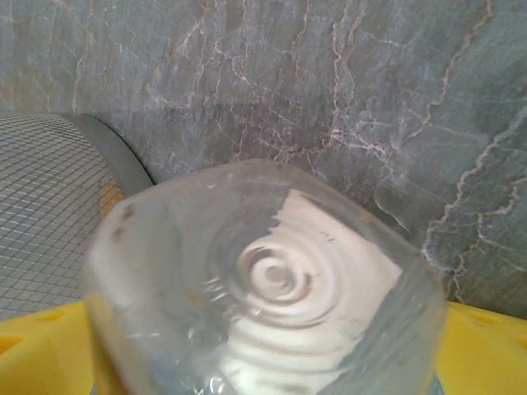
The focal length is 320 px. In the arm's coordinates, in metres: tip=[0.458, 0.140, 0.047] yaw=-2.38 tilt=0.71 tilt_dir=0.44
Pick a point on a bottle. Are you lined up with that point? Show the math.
Bottle: pixel (239, 279)
Spot straight below the gripper: (268, 315)
Offset right in the image ≈ -0.005 m
Offset up in the image ≈ 0.013 m
Image right, in the arm's axes = (cos(yaw), sin(yaw)) = (cos(-2.38), sin(-2.38)) = (-0.724, -0.690)
Image up, in the arm's axes = (-sin(yaw), cos(yaw)) = (0.690, -0.724)
Move = offset right * image right + offset up * image up = -0.005 * (-0.724, -0.690) + 0.013 * (0.690, -0.724) = (0.013, -0.006) m
Target = tip + move = (0.458, 0.140) + (0.013, -0.006) = (0.471, 0.134) m
Distance to move = sqrt(0.013^2 + (-0.006)^2) = 0.014 m
Lined up (within 0.02 m)? 0.014 < 0.02, so yes
